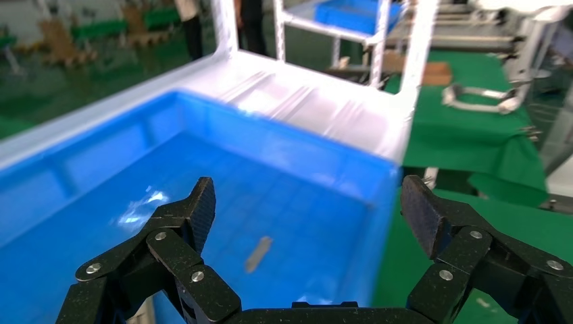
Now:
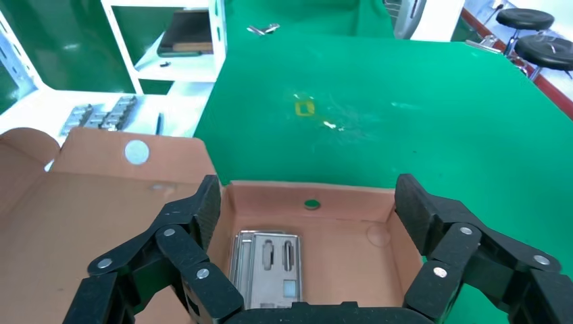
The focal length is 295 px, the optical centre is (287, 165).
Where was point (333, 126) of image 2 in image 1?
[482, 304]
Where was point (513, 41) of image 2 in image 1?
out of view
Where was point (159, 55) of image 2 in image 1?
hidden
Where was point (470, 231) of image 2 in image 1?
on the gripper
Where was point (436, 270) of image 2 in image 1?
on the gripper
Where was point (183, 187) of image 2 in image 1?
out of view
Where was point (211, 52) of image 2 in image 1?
hidden
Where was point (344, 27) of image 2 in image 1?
[486, 161]
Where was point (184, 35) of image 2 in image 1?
hidden
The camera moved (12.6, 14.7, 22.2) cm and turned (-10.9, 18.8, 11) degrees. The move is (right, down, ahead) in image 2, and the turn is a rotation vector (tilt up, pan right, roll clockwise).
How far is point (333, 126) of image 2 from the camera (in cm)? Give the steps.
In image 1: (482, 304)
Lens distortion: small
With the camera's turn undone = (482, 304) rotated by (10.9, -18.8, -11) degrees = (371, 203)
Shift in y = 203 - 126 = 77 px
Pixels from centre = 203 - 165 = 38 px
Depth = (focal length * move down - pixels from centre * move ahead) / shift = (295 * 14.7 - 38 * 22.2) / 77 = (4336.5 - 843.6) / 77 = 3492.9 / 77 = 45.4 cm
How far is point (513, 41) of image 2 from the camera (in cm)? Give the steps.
In image 1: out of view, so can't triangulate
Depth by eye ≈ 199.1 cm
